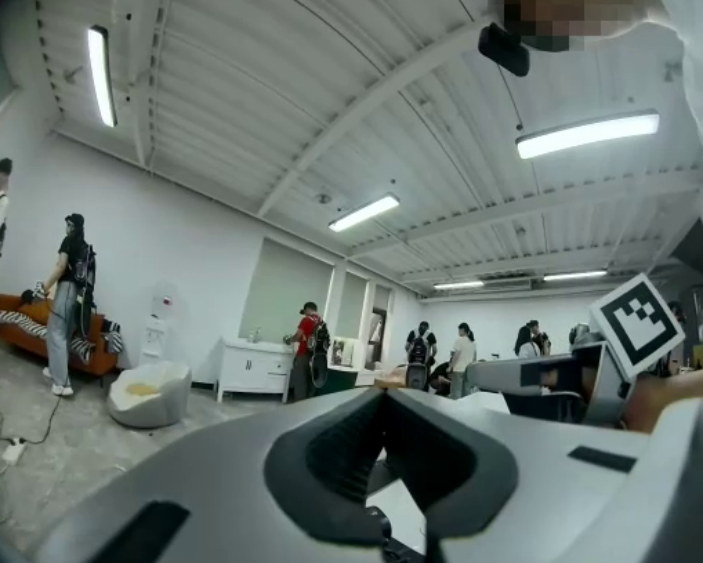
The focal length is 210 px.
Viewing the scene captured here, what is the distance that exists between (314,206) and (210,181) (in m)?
1.622

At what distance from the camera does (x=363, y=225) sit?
132.15 inches

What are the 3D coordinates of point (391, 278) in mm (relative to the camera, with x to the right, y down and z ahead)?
(932, -85, 4809)

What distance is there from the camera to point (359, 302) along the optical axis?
15.460ft

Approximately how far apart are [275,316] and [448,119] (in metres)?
3.527

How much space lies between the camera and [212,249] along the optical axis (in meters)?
2.920

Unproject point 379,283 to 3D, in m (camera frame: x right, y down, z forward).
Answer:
(0.642, 0.046, 4.841)

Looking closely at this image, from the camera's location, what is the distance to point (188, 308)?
2.617 m

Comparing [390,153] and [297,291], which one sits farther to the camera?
[297,291]

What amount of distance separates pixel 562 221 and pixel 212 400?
521.3 cm

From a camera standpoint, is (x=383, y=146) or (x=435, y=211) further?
(x=435, y=211)

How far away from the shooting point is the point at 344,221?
269.1 cm

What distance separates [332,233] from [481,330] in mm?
3975

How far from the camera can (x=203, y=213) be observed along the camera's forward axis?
286.5 centimetres

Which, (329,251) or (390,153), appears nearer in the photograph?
(390,153)

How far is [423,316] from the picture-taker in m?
5.251

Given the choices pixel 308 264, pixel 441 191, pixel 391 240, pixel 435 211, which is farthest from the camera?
pixel 308 264

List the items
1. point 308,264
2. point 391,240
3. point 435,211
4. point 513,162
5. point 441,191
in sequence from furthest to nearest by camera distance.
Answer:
point 308,264 > point 391,240 > point 435,211 > point 441,191 > point 513,162

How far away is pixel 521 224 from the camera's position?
230.7cm

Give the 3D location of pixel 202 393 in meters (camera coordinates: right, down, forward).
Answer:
(-2.027, 1.450, 2.315)

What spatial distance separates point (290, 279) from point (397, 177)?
2475 millimetres

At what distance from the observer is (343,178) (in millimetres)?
2411

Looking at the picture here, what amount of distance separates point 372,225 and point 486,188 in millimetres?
1795
